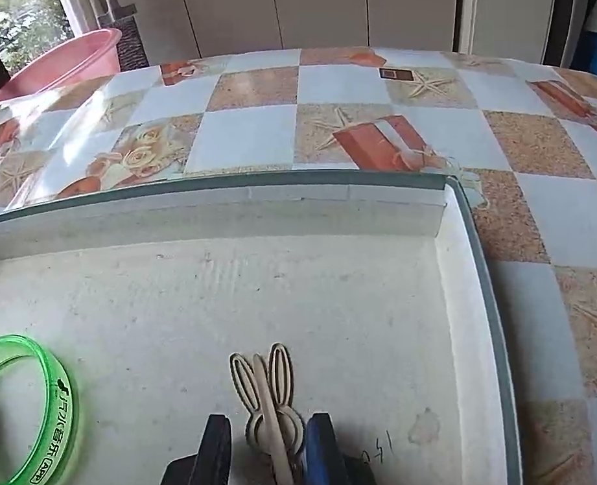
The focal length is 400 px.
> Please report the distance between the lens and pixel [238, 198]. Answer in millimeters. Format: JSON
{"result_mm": 169}
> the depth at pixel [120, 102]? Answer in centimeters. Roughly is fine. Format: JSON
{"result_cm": 31}
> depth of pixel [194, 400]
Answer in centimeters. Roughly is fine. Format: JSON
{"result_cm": 13}
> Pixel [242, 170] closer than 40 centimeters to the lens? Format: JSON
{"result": true}
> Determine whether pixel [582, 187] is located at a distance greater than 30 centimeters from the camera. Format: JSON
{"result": false}
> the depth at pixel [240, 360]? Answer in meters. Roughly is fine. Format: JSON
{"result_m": 0.14}
